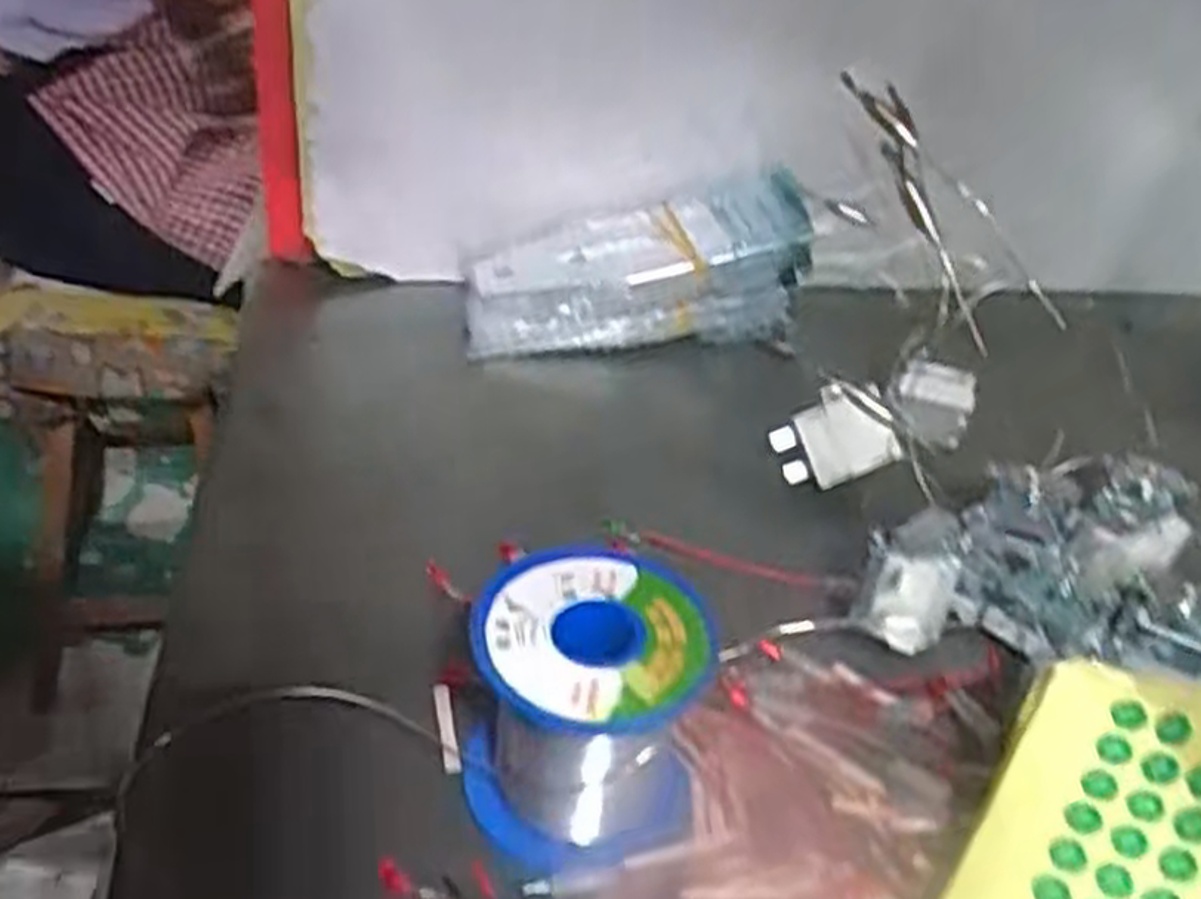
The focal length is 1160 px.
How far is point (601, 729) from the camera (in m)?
0.29
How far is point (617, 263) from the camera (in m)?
0.52
